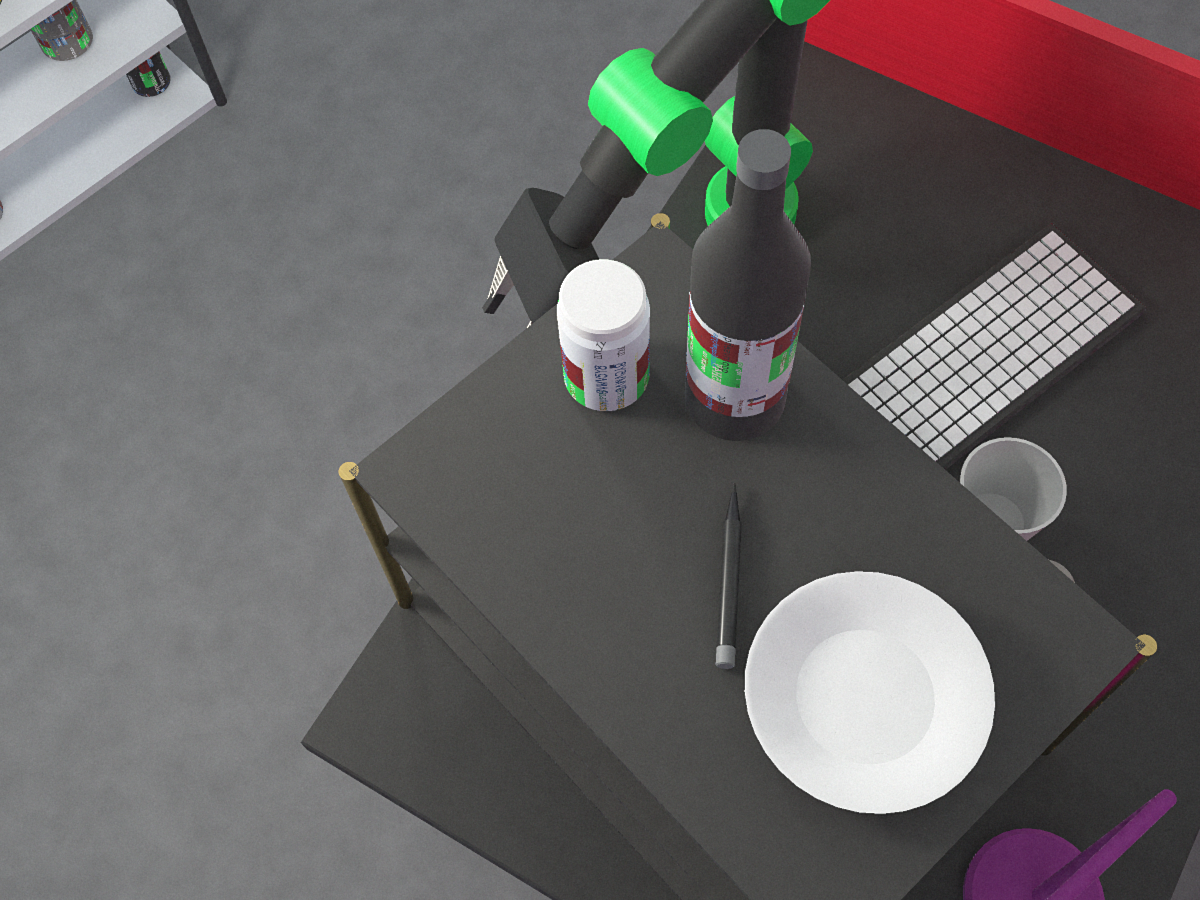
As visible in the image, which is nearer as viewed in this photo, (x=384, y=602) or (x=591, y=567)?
(x=591, y=567)

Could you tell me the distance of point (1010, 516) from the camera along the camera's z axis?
4.458 feet

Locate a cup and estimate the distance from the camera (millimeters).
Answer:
(1016, 483), 1344 millimeters

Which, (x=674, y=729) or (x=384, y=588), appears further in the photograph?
(x=384, y=588)

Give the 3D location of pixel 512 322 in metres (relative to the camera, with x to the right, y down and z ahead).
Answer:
(-0.133, -0.194, 2.225)

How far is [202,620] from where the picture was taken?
6.674 ft

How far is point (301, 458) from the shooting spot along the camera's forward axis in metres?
2.137

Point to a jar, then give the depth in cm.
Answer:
(604,334), 99.3 cm

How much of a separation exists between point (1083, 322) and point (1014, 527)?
23.0 cm

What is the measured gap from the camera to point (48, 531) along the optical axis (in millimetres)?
2099

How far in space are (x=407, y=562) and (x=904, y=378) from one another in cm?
52.3

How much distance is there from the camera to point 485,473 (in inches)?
42.47

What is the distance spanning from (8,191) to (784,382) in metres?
1.727

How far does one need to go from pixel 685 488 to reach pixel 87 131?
1681 mm

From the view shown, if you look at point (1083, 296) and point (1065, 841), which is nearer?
point (1065, 841)

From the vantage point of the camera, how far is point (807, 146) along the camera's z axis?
1.387 meters

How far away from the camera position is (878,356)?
142.3 cm

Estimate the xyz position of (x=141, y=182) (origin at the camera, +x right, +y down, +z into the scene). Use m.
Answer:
(-0.739, -0.431, 2.356)

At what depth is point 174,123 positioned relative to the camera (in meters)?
2.383
